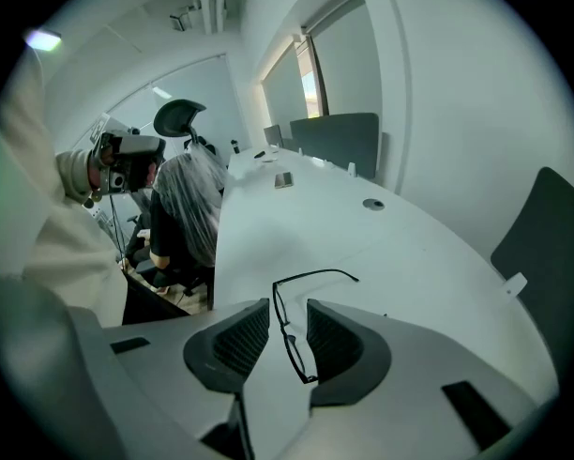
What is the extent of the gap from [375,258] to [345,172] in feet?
1.670

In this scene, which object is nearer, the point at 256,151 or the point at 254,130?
the point at 256,151

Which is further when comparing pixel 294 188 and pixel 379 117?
pixel 294 188

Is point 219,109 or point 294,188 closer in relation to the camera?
point 294,188

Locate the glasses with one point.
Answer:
[287,337]

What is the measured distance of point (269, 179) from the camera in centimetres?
70.0

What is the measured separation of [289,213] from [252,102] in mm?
2378

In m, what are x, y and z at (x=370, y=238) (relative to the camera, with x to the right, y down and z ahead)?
(0.195, 0.021, 0.304)

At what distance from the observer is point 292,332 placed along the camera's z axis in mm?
188

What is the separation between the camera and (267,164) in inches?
37.59

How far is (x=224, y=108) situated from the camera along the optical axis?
1664 millimetres

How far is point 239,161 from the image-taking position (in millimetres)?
1275

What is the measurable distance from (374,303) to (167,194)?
68.9 cm

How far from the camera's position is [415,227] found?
0.299 meters

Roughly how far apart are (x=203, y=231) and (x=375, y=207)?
726 millimetres

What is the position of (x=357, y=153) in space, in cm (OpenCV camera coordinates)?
(28.7, -31.1, 49.9)

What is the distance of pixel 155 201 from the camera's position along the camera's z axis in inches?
17.34

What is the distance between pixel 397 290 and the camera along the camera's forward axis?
0.203 meters
